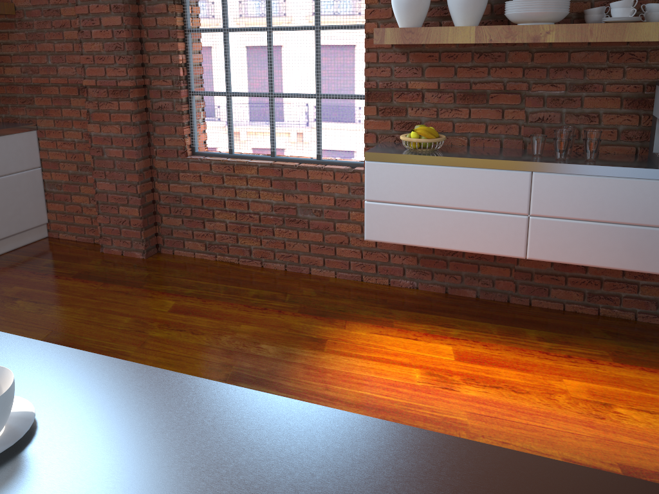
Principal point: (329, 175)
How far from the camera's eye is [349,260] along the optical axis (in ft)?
11.3

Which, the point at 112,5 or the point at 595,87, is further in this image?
the point at 112,5

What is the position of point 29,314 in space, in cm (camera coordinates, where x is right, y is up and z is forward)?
(-162, -75, 306)

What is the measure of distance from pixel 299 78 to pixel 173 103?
135 inches

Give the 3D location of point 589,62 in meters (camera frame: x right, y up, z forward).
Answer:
(1.26, 0.55, 2.74)

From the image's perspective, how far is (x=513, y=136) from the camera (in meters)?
2.95

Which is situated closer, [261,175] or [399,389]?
[399,389]

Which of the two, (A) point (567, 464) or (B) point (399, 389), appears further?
(B) point (399, 389)

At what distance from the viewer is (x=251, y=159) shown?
3.63m

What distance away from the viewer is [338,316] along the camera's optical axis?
118 inches

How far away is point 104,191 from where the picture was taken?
3861 millimetres

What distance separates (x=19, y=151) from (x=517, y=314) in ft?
11.4

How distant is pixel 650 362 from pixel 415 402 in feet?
3.71

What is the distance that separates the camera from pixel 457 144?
3053 mm

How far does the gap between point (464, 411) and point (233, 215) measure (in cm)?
198

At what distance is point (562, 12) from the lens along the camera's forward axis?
2482 mm

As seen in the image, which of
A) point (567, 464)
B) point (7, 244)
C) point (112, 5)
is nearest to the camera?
point (567, 464)

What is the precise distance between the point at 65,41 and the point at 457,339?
3.18 meters

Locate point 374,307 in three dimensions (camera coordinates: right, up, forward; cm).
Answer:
(25, -72, 309)

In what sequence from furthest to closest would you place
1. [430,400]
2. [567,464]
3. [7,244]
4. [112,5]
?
[7,244], [112,5], [430,400], [567,464]

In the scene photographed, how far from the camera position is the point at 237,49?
703cm

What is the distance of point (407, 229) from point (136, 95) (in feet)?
6.45

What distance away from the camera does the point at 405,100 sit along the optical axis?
3.10 m
